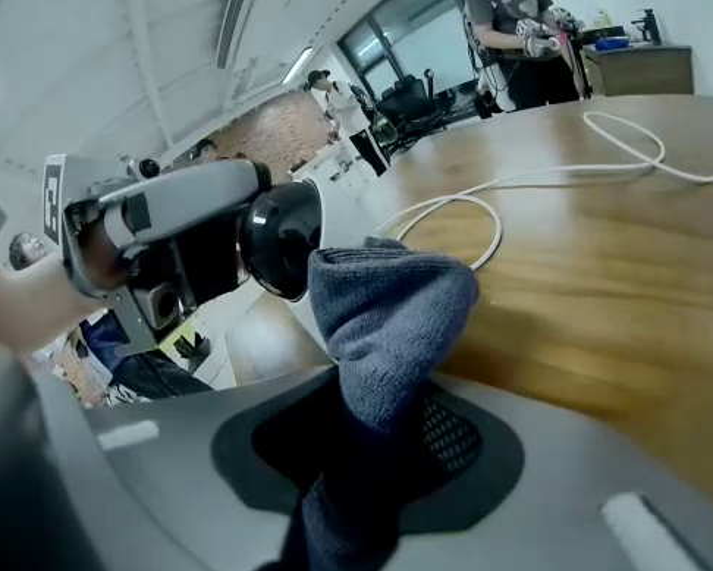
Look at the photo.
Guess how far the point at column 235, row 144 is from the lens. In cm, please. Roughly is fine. 382
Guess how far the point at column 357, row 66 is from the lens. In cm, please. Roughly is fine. 328
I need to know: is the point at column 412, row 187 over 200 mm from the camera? yes
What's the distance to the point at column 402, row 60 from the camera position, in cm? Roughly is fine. 277
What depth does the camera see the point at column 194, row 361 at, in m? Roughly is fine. 2.25
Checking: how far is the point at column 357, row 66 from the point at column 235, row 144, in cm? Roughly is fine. 301
